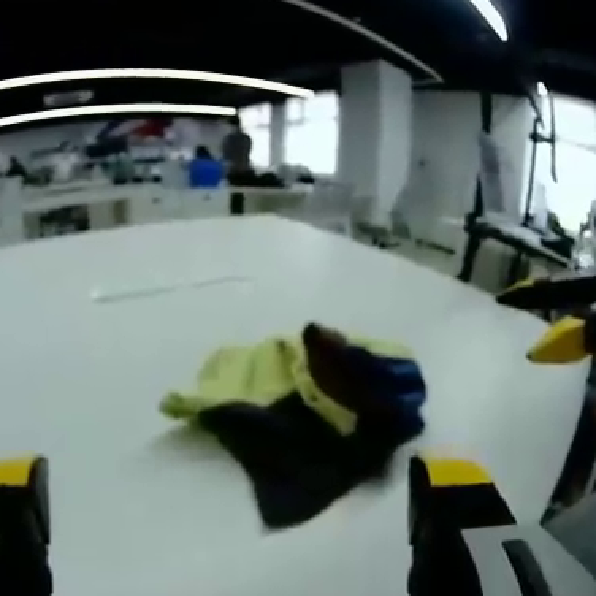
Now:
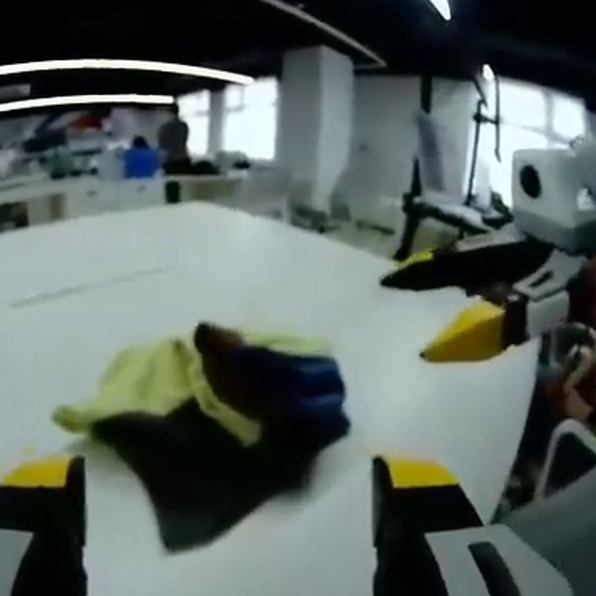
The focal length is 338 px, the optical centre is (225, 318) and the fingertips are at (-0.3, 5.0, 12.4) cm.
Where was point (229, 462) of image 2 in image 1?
[326, 449]
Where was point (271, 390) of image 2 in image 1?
[366, 386]
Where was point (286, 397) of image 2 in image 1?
[377, 393]
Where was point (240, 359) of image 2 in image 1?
[343, 356]
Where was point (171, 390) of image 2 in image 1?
[274, 384]
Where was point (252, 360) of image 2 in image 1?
[353, 358]
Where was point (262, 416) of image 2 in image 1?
[357, 408]
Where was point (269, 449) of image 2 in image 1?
[360, 439]
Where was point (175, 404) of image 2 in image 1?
[277, 397]
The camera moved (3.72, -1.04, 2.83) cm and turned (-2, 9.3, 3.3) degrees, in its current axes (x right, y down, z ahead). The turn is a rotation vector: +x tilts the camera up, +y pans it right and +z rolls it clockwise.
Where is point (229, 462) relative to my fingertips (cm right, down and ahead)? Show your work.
Match in image 1: (326, 449)
Lens distortion: too large to triangulate
Estimated depth ≈ 22.1 cm
Right of the camera ≈ 0.3 cm
Down from the camera ≈ 10.1 cm
Offset = (right, down, depth) − fingertips = (0.3, 10.1, 22.1) − (-0.3, 5.0, 12.4) = (0.6, 5.1, 9.7) cm
Between the fingers? no
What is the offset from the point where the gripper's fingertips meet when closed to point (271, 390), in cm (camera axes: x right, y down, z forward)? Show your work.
Match in image 1: (366, 386)
Lens distortion: too large to triangulate
Estimated depth ≈ 20.6 cm
Right of the camera = (x − centre x) × depth / focal length = (271 − 225) × 20.6 / 338 = 2.8 cm
Down from the camera = (y − centre y) × depth / focal length = (390 − 318) × 20.6 / 338 = 4.4 cm
Offset = (right, down, depth) − fingertips = (2.8, 4.4, 20.6) − (-0.3, 5.0, 12.4) = (3.1, -0.6, 8.2) cm
Between the fingers? no
